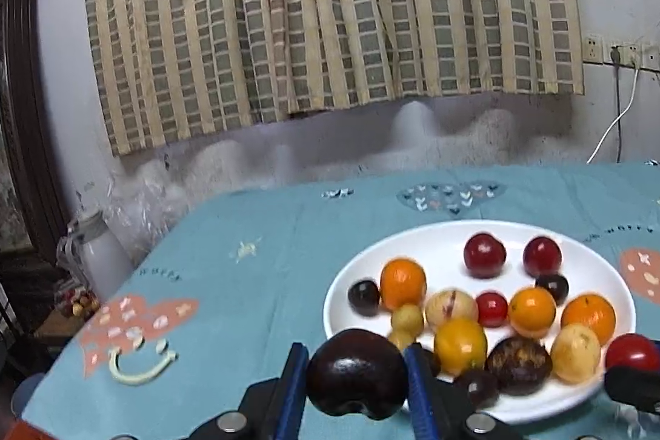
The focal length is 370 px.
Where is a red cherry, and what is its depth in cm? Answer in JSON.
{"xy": [483, 254], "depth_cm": 33.1}
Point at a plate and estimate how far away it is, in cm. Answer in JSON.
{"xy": [437, 246], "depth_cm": 38.5}
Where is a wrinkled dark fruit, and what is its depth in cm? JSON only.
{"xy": [359, 371], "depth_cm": 10.9}
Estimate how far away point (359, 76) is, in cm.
84.9
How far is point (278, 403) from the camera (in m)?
0.085
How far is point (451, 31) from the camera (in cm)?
79.9
